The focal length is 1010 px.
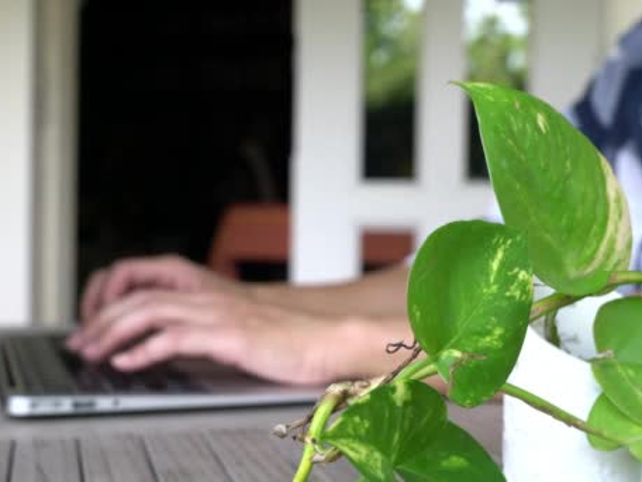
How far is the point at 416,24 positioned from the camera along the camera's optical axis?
7.93 feet

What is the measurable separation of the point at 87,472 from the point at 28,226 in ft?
7.29

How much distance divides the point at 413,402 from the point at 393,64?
223 cm

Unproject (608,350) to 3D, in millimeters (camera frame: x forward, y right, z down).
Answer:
(296, 84, 32)

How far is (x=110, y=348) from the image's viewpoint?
849 mm

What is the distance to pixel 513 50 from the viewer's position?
2.44 m

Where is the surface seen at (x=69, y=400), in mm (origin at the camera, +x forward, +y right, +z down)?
(614, -154, 98)

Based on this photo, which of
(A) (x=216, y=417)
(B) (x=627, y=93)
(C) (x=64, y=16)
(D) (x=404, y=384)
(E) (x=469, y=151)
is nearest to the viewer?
(D) (x=404, y=384)

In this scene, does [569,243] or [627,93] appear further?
[627,93]

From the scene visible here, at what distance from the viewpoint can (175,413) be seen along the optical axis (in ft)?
2.07

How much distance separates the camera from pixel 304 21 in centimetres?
240

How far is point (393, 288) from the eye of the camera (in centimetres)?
117

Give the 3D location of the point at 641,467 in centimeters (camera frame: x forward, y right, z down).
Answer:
(34, 11, 8)

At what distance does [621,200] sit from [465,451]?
0.08m

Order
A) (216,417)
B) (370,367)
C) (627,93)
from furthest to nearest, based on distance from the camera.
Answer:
(627,93) → (370,367) → (216,417)

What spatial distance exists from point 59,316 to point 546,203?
10.1 feet

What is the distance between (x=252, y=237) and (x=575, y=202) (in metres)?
3.11

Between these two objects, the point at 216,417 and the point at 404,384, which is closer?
the point at 404,384

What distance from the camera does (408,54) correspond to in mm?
2428

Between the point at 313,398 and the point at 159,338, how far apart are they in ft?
0.45

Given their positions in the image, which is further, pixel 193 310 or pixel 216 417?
pixel 193 310

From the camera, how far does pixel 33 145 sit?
2573mm

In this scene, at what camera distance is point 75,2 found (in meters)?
3.44
